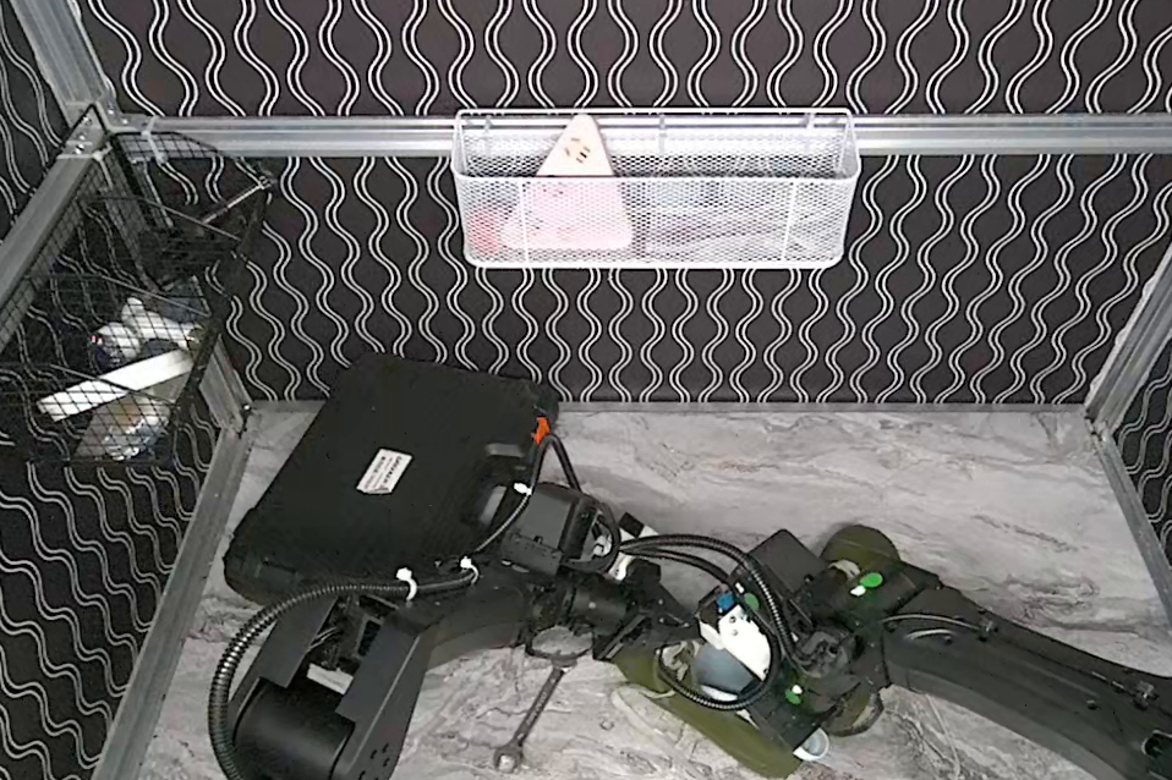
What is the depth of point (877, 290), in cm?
113.3
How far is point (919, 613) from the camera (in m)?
0.601
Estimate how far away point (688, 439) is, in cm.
120.7
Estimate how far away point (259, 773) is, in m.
0.542
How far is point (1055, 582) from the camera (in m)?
1.060
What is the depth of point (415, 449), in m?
1.085
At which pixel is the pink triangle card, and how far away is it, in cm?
(575, 199), 88.0 cm
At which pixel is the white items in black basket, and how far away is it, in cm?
(141, 351), 86.8 cm
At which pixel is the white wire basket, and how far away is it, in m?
(685, 190), 1.302 m
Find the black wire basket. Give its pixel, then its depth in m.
(97, 314), 0.962 m
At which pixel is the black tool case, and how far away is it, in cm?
(382, 489), 104.8 cm
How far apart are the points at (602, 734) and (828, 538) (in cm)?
35.2
